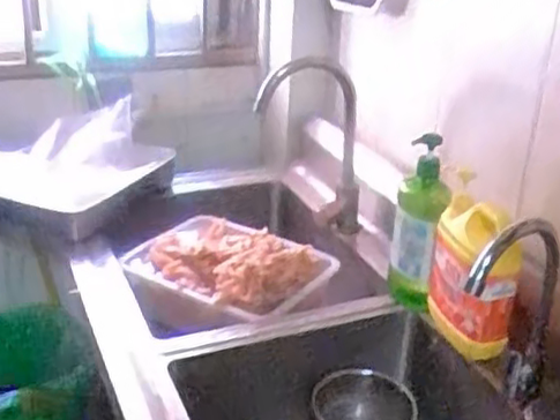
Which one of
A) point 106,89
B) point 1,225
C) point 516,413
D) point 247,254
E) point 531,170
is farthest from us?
point 106,89

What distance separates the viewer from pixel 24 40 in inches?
59.71

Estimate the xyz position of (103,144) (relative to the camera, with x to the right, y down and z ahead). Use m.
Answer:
(-0.319, -0.118, 1.406)

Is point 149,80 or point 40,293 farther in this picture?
point 40,293

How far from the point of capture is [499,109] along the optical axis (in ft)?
4.036

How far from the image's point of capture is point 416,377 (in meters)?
1.219

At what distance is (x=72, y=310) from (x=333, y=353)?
0.669m

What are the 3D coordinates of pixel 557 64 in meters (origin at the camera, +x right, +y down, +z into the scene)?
(0.387, -0.204, 1.063)

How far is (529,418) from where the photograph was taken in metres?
1.007

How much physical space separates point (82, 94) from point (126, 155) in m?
0.265

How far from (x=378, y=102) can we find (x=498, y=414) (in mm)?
751

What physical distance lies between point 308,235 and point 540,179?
49.7 centimetres

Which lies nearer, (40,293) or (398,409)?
(398,409)

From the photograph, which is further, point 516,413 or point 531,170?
point 531,170

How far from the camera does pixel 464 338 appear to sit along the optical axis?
42.29 inches

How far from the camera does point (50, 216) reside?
1359 millimetres

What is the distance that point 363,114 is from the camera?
64.43 inches

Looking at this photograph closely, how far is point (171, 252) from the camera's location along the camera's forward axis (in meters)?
1.295

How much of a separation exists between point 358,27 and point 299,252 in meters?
0.477

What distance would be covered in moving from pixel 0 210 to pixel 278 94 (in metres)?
0.621

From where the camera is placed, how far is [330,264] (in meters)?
1.345

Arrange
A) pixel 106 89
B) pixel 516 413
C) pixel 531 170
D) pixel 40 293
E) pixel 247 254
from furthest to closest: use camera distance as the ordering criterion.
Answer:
1. pixel 40 293
2. pixel 106 89
3. pixel 247 254
4. pixel 531 170
5. pixel 516 413

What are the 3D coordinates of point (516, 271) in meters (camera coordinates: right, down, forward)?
(0.307, 0.080, 0.990)
